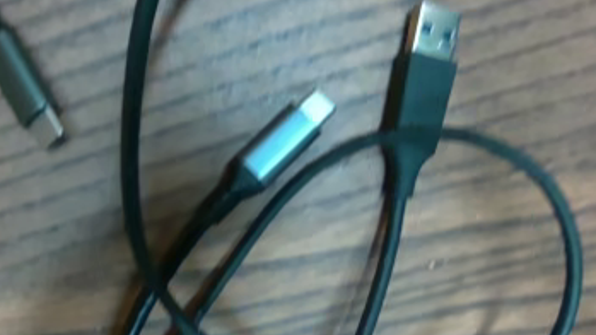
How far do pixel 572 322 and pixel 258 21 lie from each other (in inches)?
4.73

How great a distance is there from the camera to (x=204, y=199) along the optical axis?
142 millimetres

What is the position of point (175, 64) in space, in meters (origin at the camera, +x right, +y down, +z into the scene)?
(-0.031, -0.026, 0.141)

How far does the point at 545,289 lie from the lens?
0.158 m

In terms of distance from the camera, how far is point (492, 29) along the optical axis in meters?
0.155

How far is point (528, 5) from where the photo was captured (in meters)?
0.156

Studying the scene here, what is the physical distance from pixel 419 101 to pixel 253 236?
54 millimetres

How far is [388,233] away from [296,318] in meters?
0.033

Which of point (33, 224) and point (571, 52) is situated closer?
point (33, 224)

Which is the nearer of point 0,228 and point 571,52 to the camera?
point 0,228

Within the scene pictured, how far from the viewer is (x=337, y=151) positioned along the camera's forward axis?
14.6cm

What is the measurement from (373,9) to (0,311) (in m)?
0.124

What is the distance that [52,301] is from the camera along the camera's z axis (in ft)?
0.449

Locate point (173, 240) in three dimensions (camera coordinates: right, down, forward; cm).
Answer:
(-3.2, 1.9, 14.1)

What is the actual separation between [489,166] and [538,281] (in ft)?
0.117

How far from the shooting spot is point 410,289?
0.498 ft

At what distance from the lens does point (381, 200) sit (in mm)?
150

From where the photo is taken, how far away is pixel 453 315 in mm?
154

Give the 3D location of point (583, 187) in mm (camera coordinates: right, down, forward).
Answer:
(79, 6, 159)

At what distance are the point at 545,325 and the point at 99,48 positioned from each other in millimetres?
142
